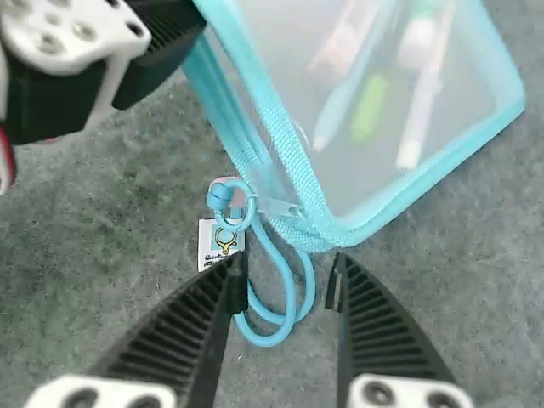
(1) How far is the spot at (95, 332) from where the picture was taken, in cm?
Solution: 21.0 cm.
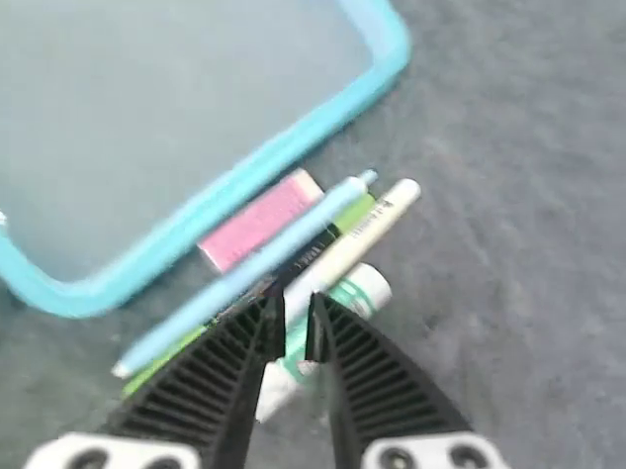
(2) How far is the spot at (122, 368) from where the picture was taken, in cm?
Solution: 18.4 cm.
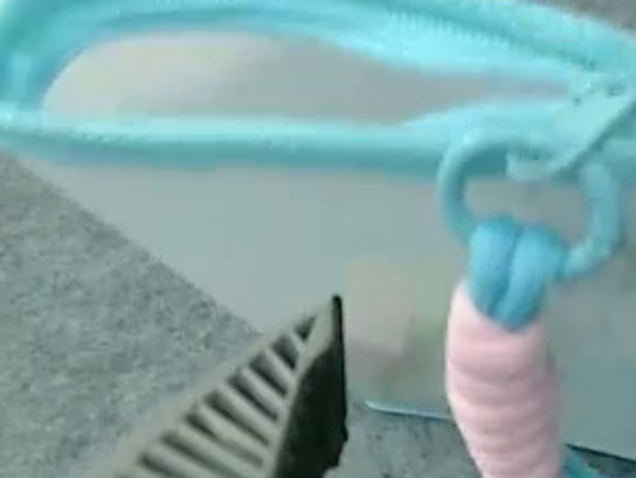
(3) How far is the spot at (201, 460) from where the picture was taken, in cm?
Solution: 9.6 cm.
